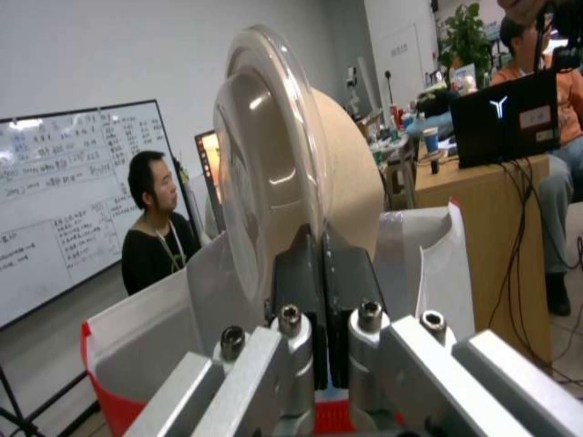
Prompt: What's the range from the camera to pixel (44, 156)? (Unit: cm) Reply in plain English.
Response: Relative to the camera, pixel (44, 156) sits at a depth of 200.3 cm.

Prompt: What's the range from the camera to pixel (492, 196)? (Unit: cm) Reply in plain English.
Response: Relative to the camera, pixel (492, 196) sits at a depth of 126.4 cm.

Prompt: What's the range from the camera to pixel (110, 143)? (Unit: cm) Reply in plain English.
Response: Relative to the camera, pixel (110, 143) sits at a depth of 238.1 cm.

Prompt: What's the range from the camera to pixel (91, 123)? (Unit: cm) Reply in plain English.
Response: Relative to the camera, pixel (91, 123) sits at a depth of 228.1 cm.

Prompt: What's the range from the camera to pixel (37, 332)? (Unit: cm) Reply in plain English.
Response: Relative to the camera, pixel (37, 332) sits at a depth of 202.2 cm.

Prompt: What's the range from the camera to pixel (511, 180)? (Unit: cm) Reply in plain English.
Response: Relative to the camera, pixel (511, 180) sits at a depth of 123.0 cm.

